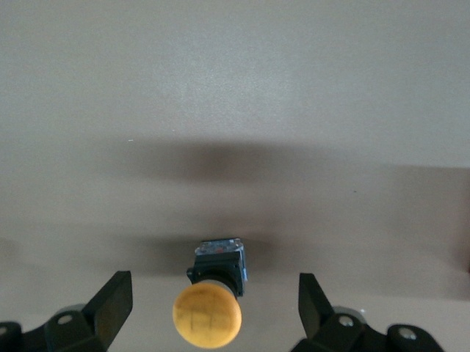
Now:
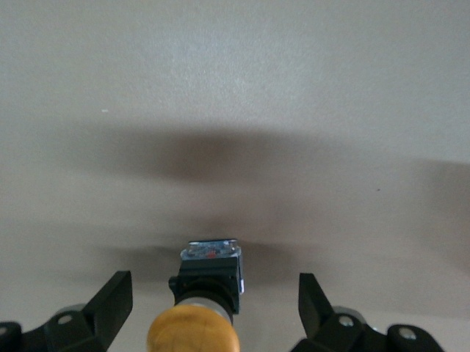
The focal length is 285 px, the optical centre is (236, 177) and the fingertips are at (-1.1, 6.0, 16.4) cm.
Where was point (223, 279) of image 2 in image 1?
[229, 268]
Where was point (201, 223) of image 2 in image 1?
[209, 221]
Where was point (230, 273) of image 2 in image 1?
[234, 263]
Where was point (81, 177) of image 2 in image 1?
[106, 184]
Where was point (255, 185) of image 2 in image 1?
[253, 189]
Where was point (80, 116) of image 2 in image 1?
[104, 135]
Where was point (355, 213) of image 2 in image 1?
[337, 211]
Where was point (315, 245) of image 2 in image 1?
[306, 239]
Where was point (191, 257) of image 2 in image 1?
[203, 253]
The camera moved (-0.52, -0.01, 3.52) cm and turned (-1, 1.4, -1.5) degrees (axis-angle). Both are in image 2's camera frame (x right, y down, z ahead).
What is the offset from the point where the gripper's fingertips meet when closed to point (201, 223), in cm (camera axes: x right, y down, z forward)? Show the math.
Match in image 1: (209, 221)
Lens distortion: small
Without the rotation = (209, 221) rotated by (1, -1.4, 1.5) degrees = (201, 215)
Shift in y = 215 - 223 = -8 px, too small to triangulate
Estimated depth: about 18.5 cm
Right of the camera = (x - centre x) * depth / focal length = (201 - 236) * 18.5 / 285 = -2.3 cm
Down from the camera = (y - centre y) * depth / focal length = (223 - 177) * 18.5 / 285 = 3.0 cm
Offset = (right, down, depth) - fingertips = (-2.3, 3.0, 18.5) - (-1.1, 6.0, 16.4) = (-1.2, -3.0, 2.1) cm
Is that point where the fingertips would close? no
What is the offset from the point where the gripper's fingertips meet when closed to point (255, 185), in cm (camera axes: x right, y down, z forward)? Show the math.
Match in image 1: (253, 189)
Lens distortion: small
Without the rotation = (253, 189) rotated by (1, -1.4, 1.5) degrees = (246, 184)
Shift in x = 246 - 255 = -9 px, too small to triangulate
Estimated depth: about 18.1 cm
Right of the camera = (x - centre x) * depth / focal length = (255 - 236) * 18.1 / 285 = 1.2 cm
Down from the camera = (y - centre y) * depth / focal length = (185 - 177) * 18.1 / 285 = 0.5 cm
Offset = (right, down, depth) - fingertips = (1.2, 0.5, 18.1) - (-1.1, 6.0, 16.4) = (2.3, -5.5, 1.7) cm
Is that point where the fingertips would close? no
